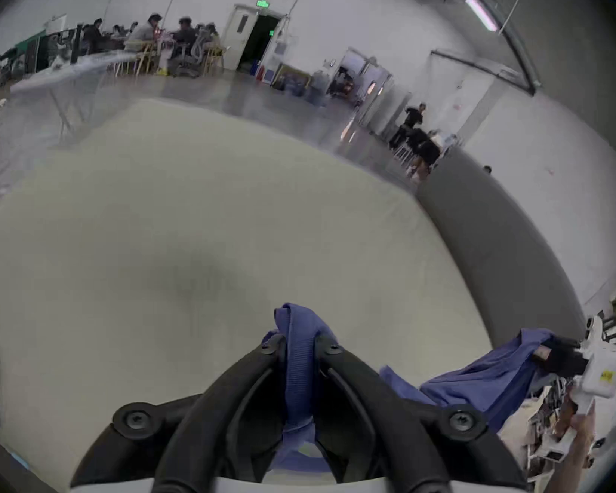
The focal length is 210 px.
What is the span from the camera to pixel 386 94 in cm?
547.9

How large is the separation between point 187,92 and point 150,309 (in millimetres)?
3409

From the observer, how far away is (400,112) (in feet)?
17.13

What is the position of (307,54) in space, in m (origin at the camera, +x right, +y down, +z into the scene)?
(0.073, -5.530, 4.498)

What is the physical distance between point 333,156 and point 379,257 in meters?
0.75

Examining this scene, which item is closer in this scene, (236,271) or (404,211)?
(236,271)

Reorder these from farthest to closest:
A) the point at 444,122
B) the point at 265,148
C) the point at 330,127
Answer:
1. the point at 444,122
2. the point at 330,127
3. the point at 265,148

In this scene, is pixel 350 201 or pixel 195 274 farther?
pixel 350 201

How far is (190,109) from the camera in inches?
33.18

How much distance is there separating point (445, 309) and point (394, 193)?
814 mm

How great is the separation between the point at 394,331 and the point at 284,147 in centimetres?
91.1

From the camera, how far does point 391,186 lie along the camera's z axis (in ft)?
4.44

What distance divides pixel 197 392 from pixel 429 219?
1.51m

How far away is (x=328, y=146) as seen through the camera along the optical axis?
2991mm

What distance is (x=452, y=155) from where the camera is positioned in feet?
3.78

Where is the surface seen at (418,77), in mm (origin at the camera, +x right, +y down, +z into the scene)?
(3823, -5618, 5040)

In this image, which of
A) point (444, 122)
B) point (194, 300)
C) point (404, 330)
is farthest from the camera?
point (444, 122)

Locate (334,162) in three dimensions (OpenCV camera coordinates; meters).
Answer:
(0.154, -0.473, 1.132)

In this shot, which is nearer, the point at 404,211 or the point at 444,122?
the point at 404,211

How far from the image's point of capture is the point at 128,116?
22.84 inches

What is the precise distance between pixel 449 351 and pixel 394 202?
0.85 m

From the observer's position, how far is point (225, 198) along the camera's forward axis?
22.11 inches

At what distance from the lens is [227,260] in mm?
448
